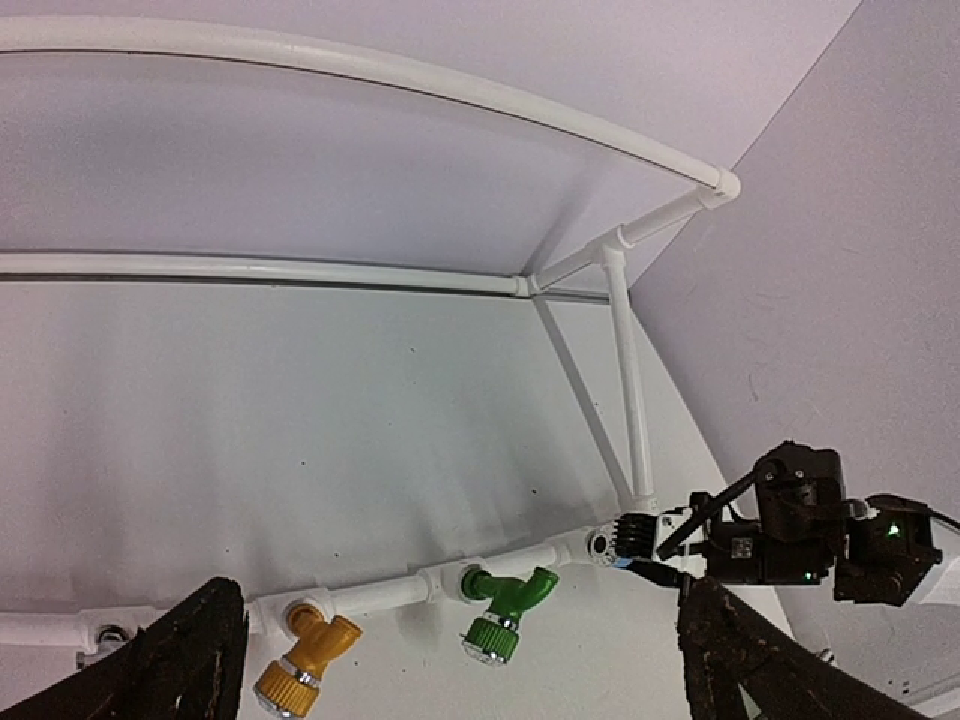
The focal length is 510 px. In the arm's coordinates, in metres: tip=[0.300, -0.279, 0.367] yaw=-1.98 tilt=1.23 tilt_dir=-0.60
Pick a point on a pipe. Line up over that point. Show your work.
Pipe: at (122, 36)
Going straight down, the gripper lands at: (283, 678)
Error right in the picture ≈ -0.204 m
Error up in the picture ≈ 0.242 m
Picture right, in the arm's axes = (cos(yaw), sin(yaw)) = (cos(-1.98), sin(-1.98)) = (-0.398, -0.917)
Picture up, in the arm's axes = (-sin(yaw), cos(yaw)) = (0.917, -0.398)
Move = error right · picture right + error up · picture up = -0.204 · (-0.398, -0.917) + 0.242 · (0.917, -0.398) = (0.303, 0.091) m
Target = tip + move = (0.300, -0.279) + (0.303, 0.091) = (0.603, -0.188) m
Length of the move = √(0.303² + 0.091²) = 0.316 m
Already lined up (within 0.02 m)? 0.316 ≥ 0.02, so no
